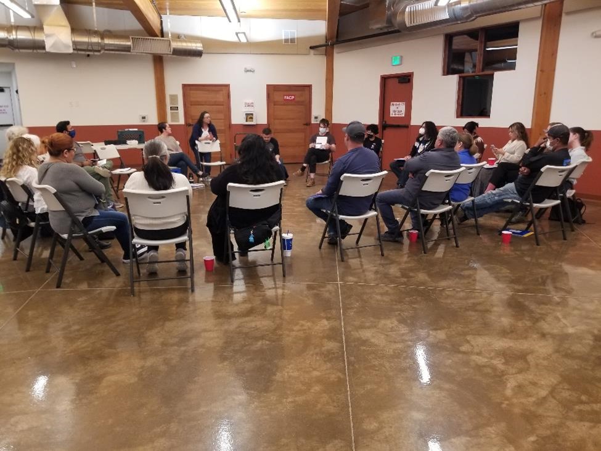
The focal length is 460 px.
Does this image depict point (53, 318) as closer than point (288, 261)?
Yes

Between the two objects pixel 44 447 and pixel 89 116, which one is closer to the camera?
pixel 44 447

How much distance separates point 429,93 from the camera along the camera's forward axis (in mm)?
8703

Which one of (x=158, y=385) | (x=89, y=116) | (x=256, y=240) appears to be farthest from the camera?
(x=89, y=116)

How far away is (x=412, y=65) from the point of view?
8.95 metres

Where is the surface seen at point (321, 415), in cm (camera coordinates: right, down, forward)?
(10, 88, 210)

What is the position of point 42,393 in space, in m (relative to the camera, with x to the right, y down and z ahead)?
(-1.27, 0.83, 2.25)

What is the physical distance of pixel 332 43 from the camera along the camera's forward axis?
10477 millimetres

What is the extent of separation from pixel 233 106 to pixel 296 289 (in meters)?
8.33

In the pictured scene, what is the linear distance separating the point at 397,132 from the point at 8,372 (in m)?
8.44

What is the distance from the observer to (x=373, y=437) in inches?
77.2

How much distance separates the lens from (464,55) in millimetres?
8281

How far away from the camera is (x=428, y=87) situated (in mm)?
8695

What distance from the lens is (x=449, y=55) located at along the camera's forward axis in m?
8.42

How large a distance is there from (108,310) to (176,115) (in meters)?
8.41

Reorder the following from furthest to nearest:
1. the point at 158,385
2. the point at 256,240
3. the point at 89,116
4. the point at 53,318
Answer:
the point at 89,116 > the point at 256,240 > the point at 53,318 > the point at 158,385

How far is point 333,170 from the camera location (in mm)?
4223

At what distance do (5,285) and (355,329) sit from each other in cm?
281

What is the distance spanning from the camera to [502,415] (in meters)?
2.09

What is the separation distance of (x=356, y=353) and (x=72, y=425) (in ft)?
4.85

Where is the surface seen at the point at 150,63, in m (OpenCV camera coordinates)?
(-3.41, -3.68, 10.37)

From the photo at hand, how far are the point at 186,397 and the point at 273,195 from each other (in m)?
1.81
